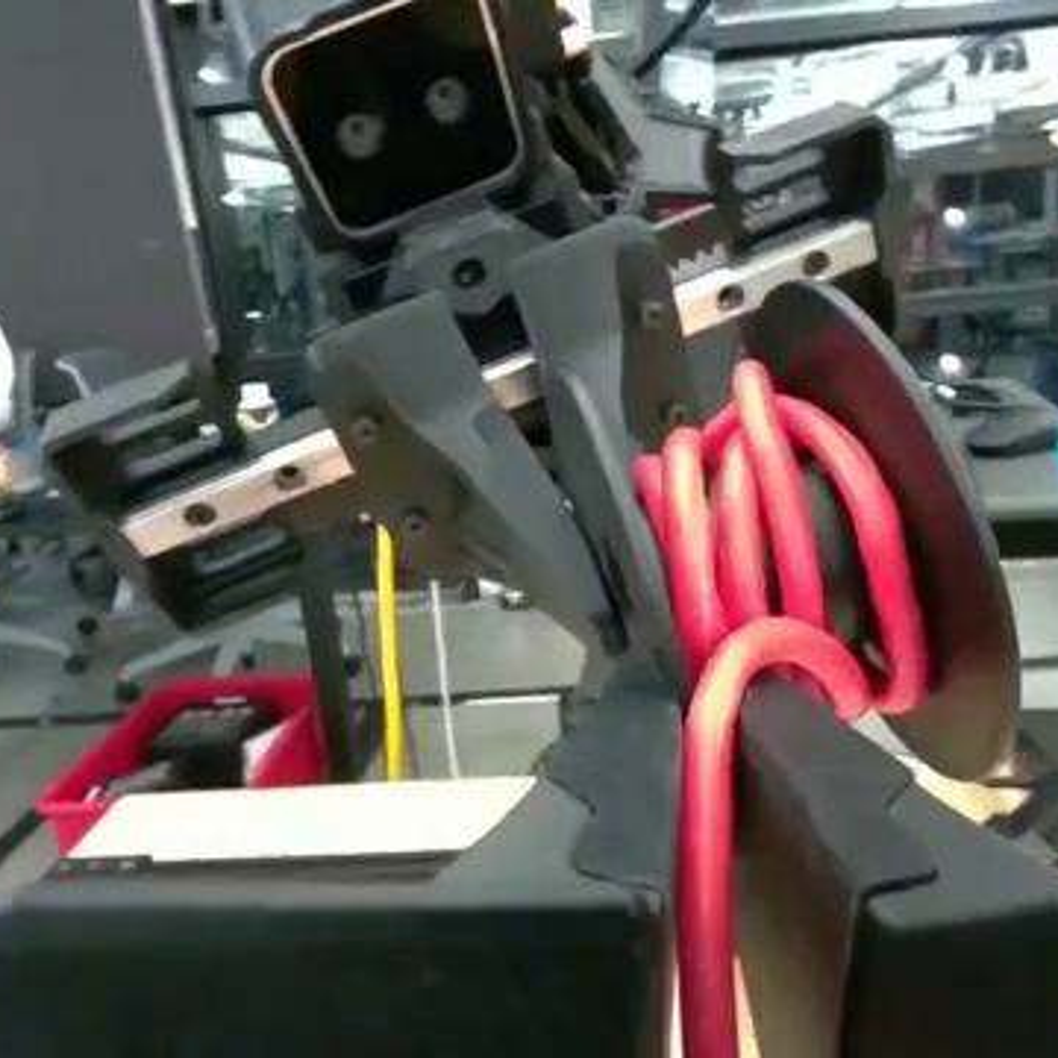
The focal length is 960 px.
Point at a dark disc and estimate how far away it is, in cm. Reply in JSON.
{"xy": [827, 354], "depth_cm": 11.9}
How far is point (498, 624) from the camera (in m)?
3.081
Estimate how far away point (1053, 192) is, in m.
3.327
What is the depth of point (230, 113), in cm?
311.7
